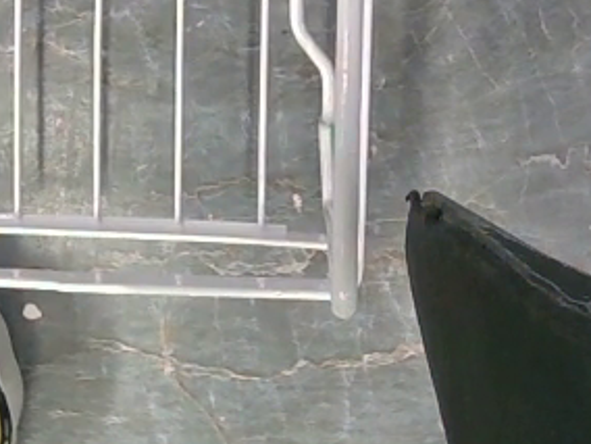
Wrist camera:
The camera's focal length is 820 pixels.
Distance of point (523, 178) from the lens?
The distance between the lens and point (523, 178) is 0.294 meters.

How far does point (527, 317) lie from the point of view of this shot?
From where the picture was taken, point (527, 317) is about 0.103 meters away.

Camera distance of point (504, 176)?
From the lens, point (504, 176) is about 0.294 meters away.

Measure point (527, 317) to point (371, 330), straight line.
The Euclidean distance from point (527, 317) to point (371, 330) measures 0.203 meters.

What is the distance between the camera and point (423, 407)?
From the viewpoint of this photo, point (423, 407) is 0.308 meters away.

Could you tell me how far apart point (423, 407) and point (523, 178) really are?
A straight line from point (423, 407) to point (523, 178) would be 0.089 meters long.

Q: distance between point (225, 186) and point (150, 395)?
Between point (225, 186) and point (150, 395), the distance is 0.085 meters.

